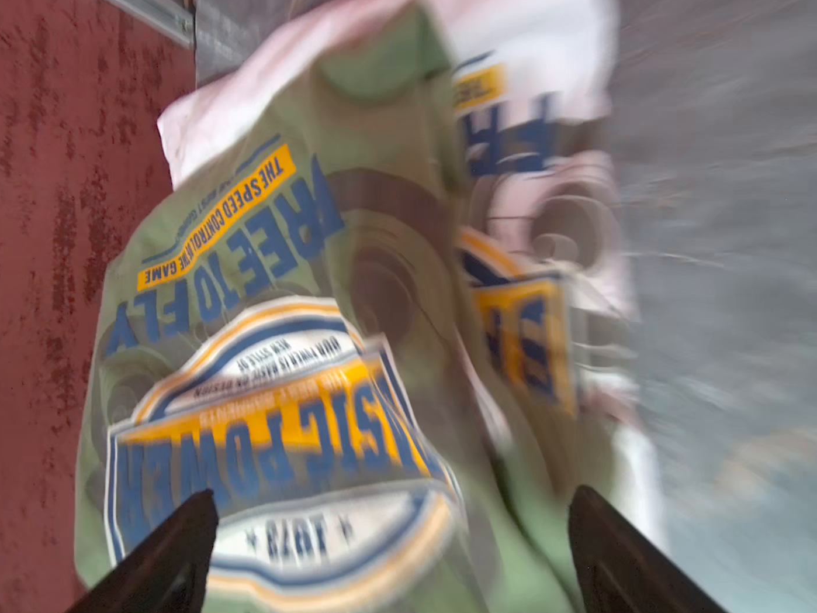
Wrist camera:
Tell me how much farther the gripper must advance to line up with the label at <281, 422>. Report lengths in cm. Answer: 7.2 cm
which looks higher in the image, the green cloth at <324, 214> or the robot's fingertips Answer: the green cloth at <324, 214>
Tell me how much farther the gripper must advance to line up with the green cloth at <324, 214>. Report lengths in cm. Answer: 8.0 cm
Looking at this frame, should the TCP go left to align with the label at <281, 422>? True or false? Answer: true
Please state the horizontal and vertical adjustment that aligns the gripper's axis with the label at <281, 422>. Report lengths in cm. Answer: left: 4.8 cm / down: 4.2 cm
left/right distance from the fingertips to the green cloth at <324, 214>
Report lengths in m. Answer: left: 0.023 m
